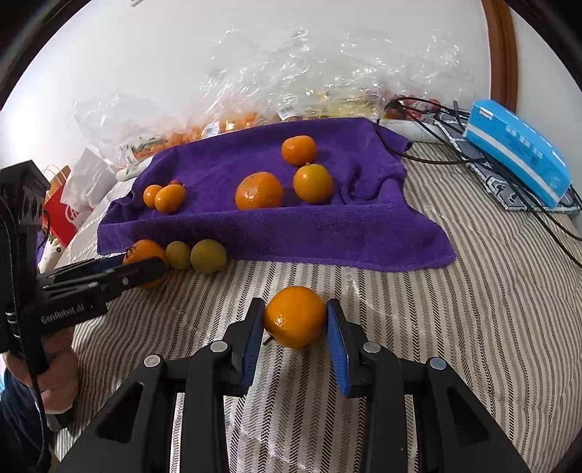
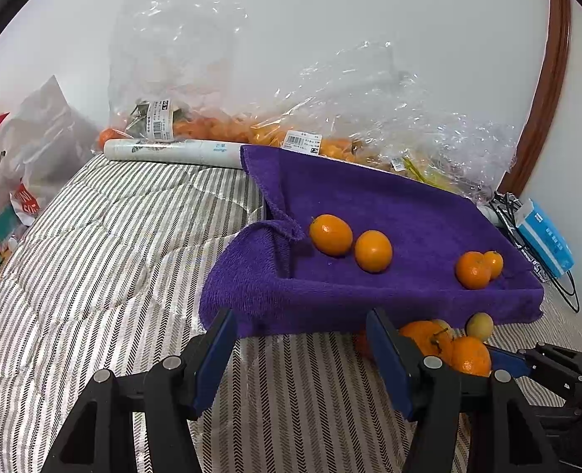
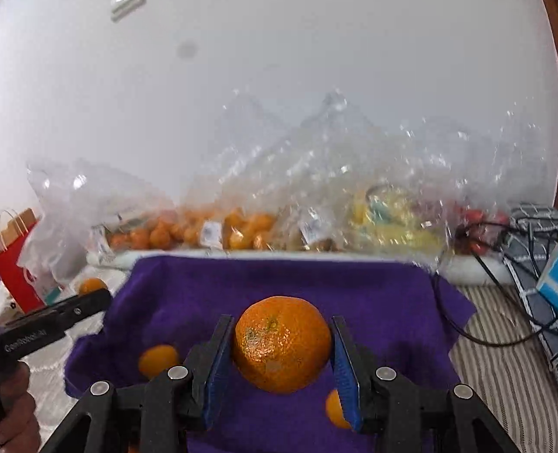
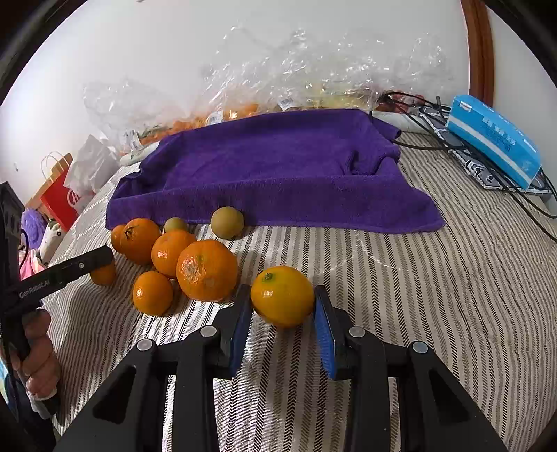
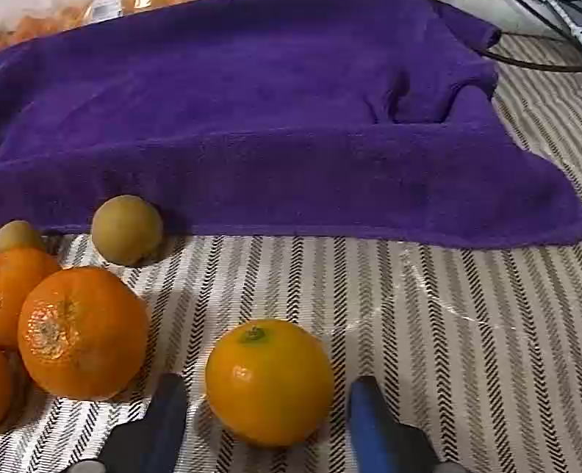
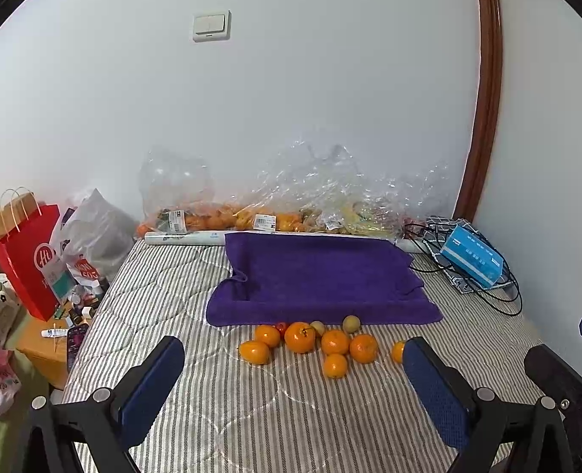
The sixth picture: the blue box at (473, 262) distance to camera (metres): 0.487
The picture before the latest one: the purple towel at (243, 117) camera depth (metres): 0.229
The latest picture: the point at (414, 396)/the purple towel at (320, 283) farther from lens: purple towel at (320, 283)
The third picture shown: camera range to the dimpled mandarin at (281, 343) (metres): 0.091
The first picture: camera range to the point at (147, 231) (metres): 0.180
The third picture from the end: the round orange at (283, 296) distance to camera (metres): 0.099
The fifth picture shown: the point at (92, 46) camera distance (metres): 0.325
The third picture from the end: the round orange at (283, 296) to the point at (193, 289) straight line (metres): 0.062
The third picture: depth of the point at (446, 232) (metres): 0.232
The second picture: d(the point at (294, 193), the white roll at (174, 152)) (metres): 0.165
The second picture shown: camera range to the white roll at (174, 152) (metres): 0.290
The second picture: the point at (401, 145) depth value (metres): 0.366
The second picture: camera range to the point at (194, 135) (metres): 0.313
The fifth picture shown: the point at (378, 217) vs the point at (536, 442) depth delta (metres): 0.059
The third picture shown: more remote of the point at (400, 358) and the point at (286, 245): point at (286, 245)
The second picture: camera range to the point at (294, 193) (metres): 0.279
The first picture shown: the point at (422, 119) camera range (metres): 0.248
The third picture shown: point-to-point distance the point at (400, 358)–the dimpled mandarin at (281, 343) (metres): 0.147
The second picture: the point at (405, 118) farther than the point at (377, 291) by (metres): 0.231
